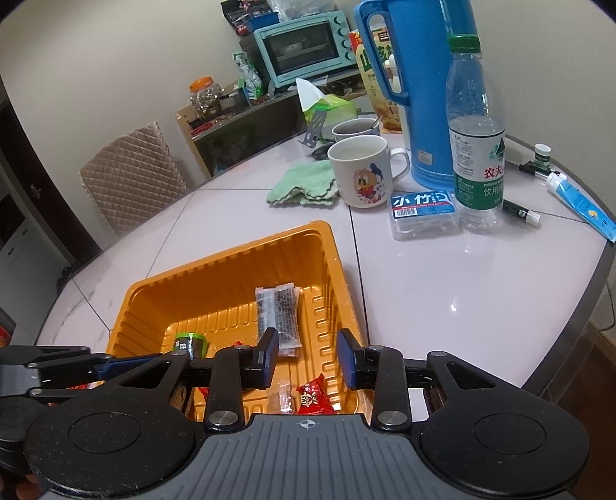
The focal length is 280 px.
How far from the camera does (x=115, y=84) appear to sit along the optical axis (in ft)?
3.08

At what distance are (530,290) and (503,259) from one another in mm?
52

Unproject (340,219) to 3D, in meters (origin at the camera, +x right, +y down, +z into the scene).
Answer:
(0.047, -0.065, 0.404)

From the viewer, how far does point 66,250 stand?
2396mm

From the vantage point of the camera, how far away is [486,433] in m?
0.04

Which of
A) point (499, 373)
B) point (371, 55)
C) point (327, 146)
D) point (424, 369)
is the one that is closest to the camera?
point (424, 369)

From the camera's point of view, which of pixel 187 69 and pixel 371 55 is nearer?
pixel 371 55

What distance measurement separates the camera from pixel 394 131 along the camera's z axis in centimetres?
56.3

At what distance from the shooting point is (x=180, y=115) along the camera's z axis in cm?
89.9

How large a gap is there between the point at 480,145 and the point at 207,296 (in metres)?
0.35

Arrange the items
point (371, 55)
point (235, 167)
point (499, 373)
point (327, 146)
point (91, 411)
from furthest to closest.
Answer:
point (235, 167)
point (327, 146)
point (371, 55)
point (499, 373)
point (91, 411)

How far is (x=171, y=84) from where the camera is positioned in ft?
3.53

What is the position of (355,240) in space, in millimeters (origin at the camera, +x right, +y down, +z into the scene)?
(62, -32, 366)

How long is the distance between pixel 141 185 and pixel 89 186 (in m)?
0.26

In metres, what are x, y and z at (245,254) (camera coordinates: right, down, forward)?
(-0.066, -0.013, 0.306)

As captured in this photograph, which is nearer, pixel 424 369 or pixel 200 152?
pixel 424 369

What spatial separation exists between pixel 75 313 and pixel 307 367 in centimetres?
54.8

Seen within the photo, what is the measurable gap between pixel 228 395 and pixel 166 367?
29 mm

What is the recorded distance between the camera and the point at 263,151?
0.71 m

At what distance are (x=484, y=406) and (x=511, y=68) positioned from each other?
0.59 m

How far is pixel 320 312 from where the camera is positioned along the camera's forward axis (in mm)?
299

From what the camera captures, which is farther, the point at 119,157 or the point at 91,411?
the point at 119,157

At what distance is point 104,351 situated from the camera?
360mm
